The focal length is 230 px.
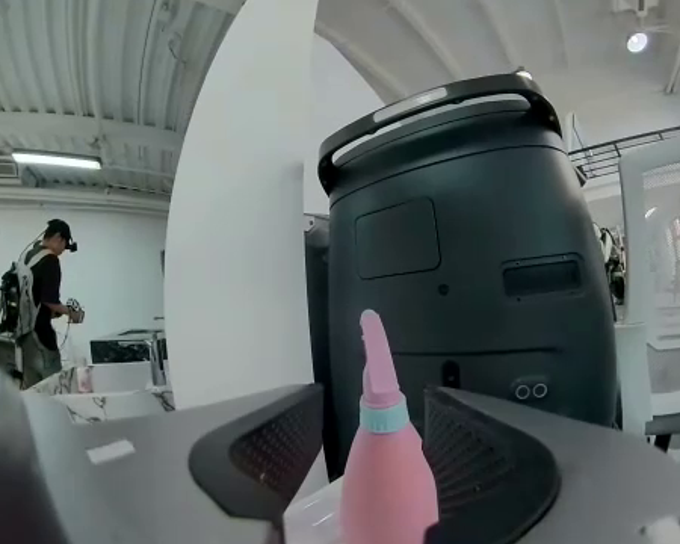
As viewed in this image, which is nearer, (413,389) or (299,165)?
(413,389)

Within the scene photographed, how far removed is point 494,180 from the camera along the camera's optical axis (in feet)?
0.943

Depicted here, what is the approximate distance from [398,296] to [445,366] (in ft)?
0.435

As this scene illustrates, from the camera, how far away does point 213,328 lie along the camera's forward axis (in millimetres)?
322

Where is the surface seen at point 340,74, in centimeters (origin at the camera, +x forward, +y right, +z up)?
(204.0, -6.5, 211.9)

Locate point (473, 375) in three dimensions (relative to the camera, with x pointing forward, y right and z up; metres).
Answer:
(0.277, 0.190, -0.152)

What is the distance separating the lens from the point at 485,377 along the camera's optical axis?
0.878 feet

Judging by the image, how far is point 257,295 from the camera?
0.376 m

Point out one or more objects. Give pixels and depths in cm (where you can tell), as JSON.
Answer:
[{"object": "spray bottle", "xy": [386, 479]}, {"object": "tall dark bin", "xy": [466, 247], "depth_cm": 30.4}]

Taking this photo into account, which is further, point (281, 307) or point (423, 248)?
point (281, 307)

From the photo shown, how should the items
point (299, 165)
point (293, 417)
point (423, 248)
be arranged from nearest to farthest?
point (293, 417) < point (423, 248) < point (299, 165)

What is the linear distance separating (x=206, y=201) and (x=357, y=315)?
31.6 centimetres

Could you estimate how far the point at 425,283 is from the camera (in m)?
0.336

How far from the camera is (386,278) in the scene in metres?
0.379

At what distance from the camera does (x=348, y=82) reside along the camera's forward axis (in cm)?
210.8

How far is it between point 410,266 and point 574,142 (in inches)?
243.11

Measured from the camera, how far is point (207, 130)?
345 millimetres

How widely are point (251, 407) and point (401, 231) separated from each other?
34.9cm
